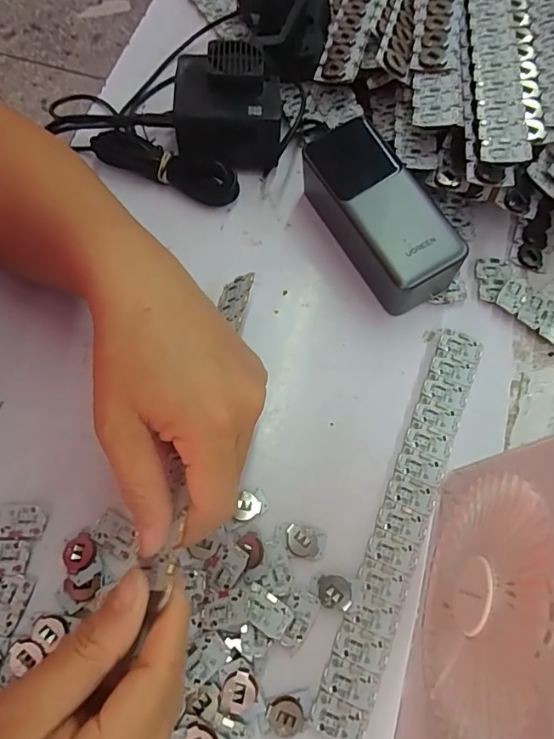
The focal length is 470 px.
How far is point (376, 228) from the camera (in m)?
0.304
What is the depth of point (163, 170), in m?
0.346
